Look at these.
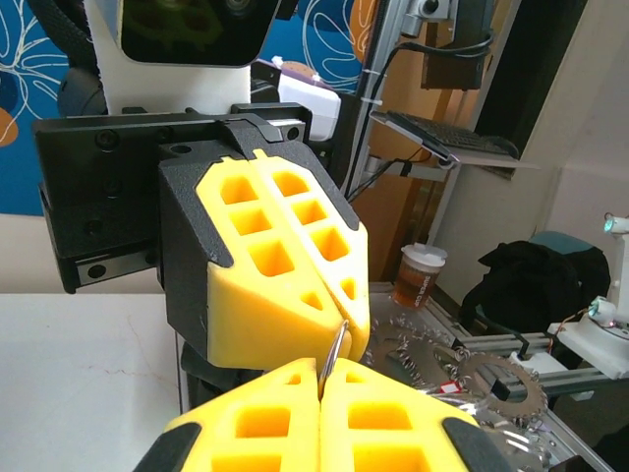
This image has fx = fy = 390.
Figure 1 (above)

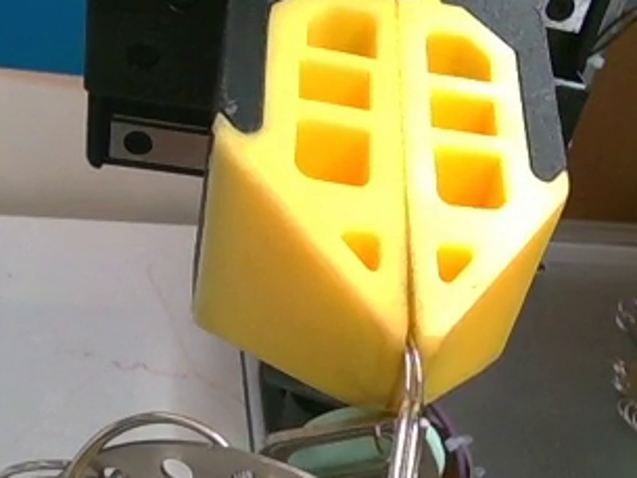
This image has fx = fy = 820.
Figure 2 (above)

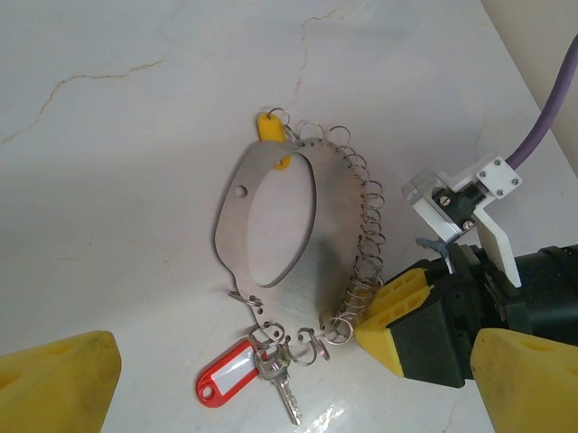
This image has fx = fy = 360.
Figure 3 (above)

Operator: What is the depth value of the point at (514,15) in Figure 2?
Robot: about 134 millimetres
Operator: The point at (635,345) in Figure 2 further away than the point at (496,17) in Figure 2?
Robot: yes
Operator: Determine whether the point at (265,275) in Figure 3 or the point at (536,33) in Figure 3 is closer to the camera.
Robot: the point at (265,275) in Figure 3
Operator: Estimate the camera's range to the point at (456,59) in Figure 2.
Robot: about 130 millimetres
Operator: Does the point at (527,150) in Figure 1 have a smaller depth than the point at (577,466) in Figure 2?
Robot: no
